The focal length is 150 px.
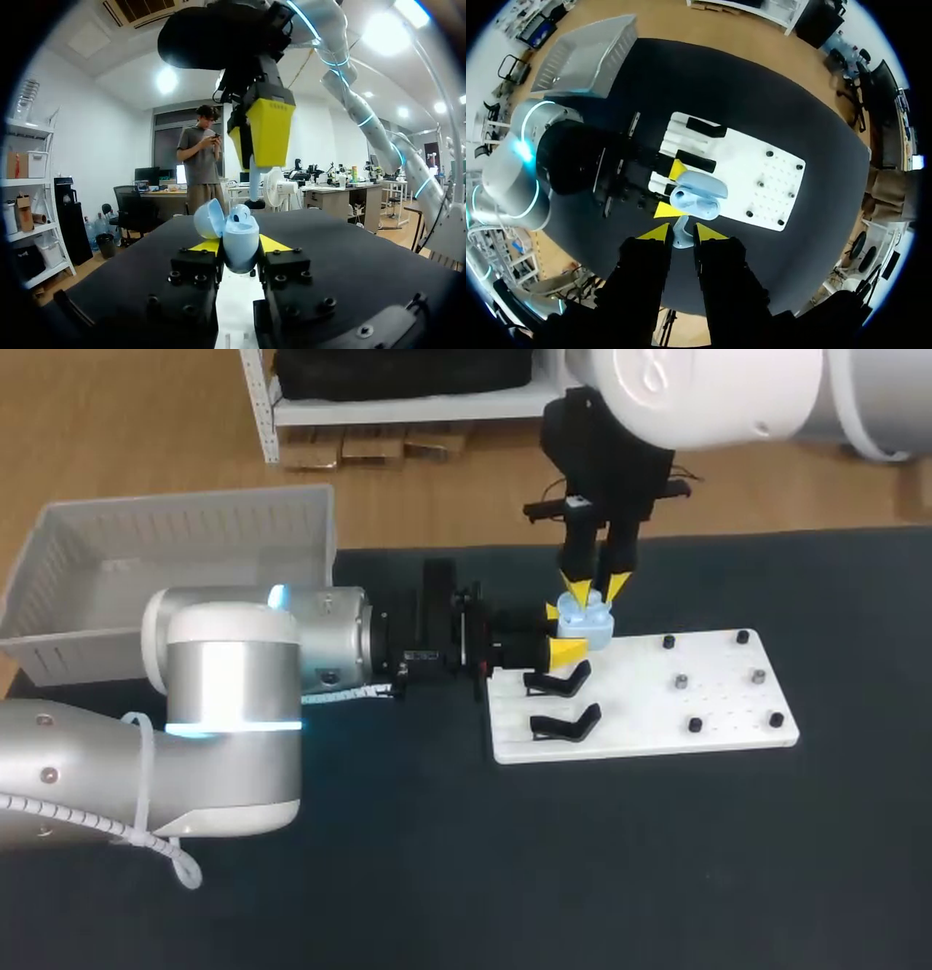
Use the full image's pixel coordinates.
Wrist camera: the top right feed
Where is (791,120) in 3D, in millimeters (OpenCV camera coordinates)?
(221, -106, 269)

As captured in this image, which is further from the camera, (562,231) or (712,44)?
(712,44)

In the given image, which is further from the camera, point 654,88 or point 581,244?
point 581,244

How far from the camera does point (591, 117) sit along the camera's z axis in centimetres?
29.5

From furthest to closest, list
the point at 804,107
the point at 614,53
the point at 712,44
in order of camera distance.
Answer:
the point at 712,44 > the point at 804,107 > the point at 614,53

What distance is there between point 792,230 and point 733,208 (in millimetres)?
166

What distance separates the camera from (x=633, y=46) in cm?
28.4

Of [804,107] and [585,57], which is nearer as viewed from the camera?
[804,107]

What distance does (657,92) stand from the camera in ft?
0.933

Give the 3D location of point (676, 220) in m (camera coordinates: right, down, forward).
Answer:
(-0.025, 0.098, 0.289)

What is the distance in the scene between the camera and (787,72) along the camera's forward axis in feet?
3.102

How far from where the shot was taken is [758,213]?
0.273 meters

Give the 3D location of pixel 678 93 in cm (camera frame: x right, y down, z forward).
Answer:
(-2.0, -15.3, 28.2)

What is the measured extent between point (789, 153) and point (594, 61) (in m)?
0.555

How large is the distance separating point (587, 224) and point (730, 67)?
1.632 ft

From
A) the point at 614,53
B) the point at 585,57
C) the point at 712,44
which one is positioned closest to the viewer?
the point at 614,53

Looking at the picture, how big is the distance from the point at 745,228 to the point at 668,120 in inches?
10.31

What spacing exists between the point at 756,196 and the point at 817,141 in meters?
0.207

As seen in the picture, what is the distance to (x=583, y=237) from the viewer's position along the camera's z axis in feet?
1.007

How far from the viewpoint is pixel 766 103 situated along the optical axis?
0.893 feet

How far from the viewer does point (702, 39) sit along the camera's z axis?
0.984 meters

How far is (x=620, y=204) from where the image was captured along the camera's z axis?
0.294 metres

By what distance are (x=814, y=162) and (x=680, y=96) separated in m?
0.331
